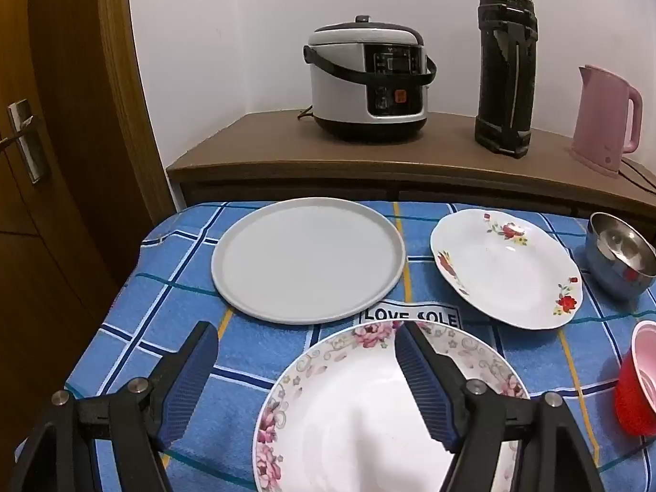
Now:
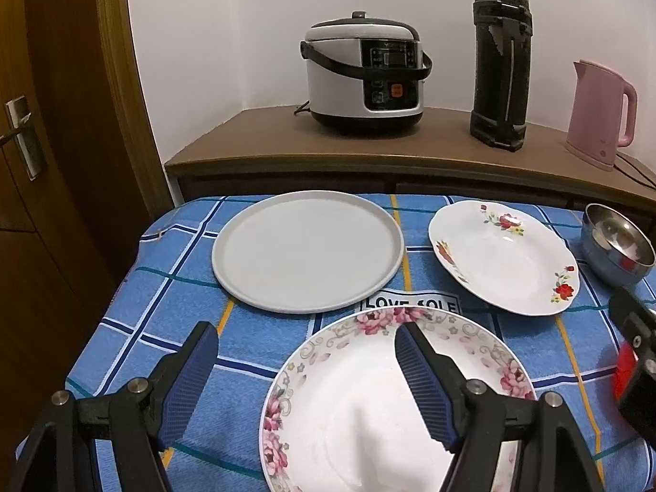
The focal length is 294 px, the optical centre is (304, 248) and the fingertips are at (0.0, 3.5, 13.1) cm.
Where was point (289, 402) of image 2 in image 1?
[284, 414]
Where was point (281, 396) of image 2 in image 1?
[276, 408]
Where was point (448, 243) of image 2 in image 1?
[450, 253]
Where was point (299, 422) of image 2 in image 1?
[294, 434]
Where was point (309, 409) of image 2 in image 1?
[304, 421]
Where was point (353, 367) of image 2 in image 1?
[350, 380]
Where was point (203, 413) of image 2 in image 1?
[200, 423]
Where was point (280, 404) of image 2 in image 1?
[275, 417]
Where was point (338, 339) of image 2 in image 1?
[336, 352]
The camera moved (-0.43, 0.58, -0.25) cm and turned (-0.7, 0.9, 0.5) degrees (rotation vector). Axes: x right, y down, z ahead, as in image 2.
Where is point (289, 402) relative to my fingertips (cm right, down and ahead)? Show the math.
In image 1: (284, 414)
Lens distortion: too large to triangulate
Depth: about 16.7 cm
Right of the camera: about -0.9 cm
Down from the camera: about 9.7 cm
Offset = (right, down, depth) - fingertips = (-0.9, 9.7, 16.7) - (0.0, 3.5, 13.1) = (-0.9, 6.2, 3.6) cm
If I closed now, would that point be between the fingertips? no
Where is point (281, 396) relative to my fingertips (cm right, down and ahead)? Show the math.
In image 1: (276, 408)
Lens distortion: too large to triangulate
Depth: about 16.3 cm
Right of the camera: about -1.4 cm
Down from the camera: about 9.0 cm
Offset = (right, down, depth) - fingertips = (-1.4, 9.0, 16.3) - (0.0, 3.5, 13.1) = (-1.4, 5.5, 3.2) cm
If I closed now, would that point be between the fingertips? no
